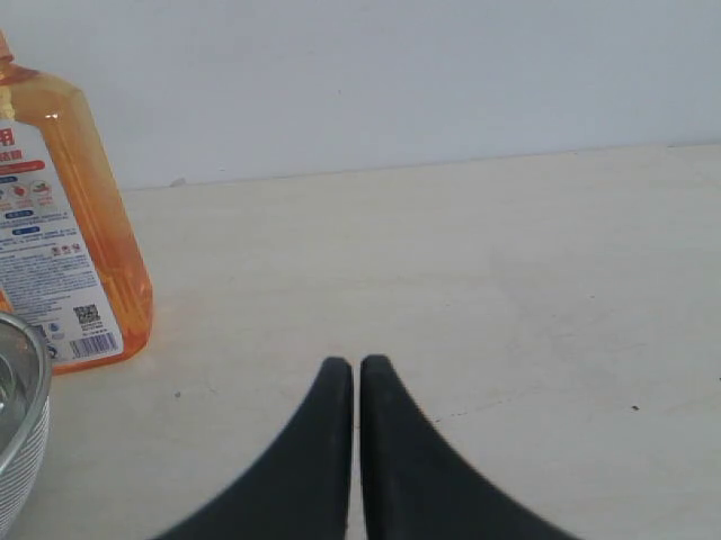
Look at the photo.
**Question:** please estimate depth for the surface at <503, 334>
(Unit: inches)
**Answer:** Approx. 16.3 in.

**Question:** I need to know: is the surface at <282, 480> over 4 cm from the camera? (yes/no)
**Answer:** Yes.

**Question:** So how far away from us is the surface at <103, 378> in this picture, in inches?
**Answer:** Approx. 16.0 in.

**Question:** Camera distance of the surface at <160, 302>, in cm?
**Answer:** Approx. 48.2 cm.

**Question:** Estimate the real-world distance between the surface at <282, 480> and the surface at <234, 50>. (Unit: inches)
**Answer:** Approx. 23.7 in.

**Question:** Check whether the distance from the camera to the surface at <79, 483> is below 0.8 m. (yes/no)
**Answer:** Yes.

